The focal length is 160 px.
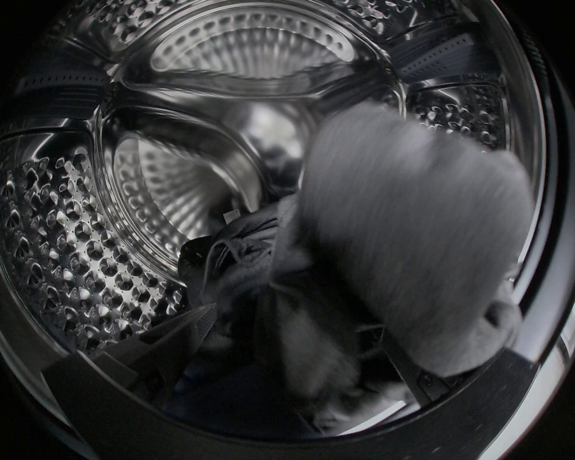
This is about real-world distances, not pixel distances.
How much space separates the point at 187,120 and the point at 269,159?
4.14 inches

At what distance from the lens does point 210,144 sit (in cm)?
14.6

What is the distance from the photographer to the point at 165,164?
14.9 centimetres

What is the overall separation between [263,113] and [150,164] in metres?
0.149

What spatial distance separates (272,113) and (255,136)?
0.031 metres

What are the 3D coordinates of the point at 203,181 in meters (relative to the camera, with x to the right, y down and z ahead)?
(-0.097, -0.057, 0.167)

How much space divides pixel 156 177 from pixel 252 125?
13.3cm

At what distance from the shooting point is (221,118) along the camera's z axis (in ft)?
0.449

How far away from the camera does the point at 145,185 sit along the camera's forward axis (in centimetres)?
15.2

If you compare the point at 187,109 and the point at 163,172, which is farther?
the point at 163,172

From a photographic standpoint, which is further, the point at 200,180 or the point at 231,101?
the point at 200,180

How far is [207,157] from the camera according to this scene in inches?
5.96

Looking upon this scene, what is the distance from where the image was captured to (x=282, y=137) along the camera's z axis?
0.154m

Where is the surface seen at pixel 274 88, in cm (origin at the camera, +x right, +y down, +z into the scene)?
(-1.3, -15.3, 13.2)

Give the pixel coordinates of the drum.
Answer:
[60,228]

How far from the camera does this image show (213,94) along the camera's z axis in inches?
4.93

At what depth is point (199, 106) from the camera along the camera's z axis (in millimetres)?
127
